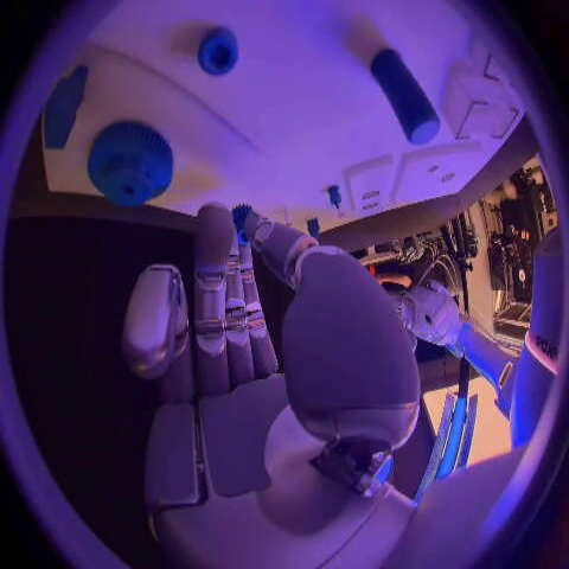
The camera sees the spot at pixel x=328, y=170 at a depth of 13.5 cm.
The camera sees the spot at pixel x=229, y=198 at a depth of 15.1 cm.
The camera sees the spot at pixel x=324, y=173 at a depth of 14.0 cm.
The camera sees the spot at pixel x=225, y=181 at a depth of 12.5 cm.
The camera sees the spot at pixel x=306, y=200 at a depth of 19.0 cm.
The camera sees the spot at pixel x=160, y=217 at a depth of 15.0 cm.
